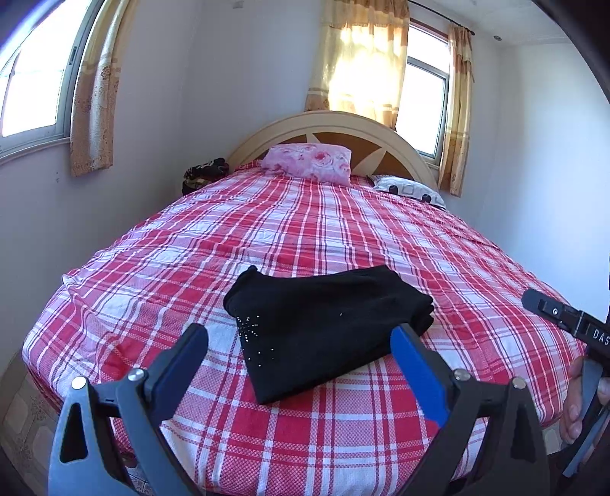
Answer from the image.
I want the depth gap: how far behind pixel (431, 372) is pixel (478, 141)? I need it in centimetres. 144.5 centimeters
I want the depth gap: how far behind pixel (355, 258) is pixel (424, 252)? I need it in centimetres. 11.7 centimeters
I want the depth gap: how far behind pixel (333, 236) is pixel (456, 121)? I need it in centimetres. 84.6 centimeters
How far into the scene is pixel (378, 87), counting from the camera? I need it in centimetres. 142.5 centimeters
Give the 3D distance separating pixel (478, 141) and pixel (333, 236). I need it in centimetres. 217.7 centimeters
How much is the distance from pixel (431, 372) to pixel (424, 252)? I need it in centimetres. 64.5 centimeters
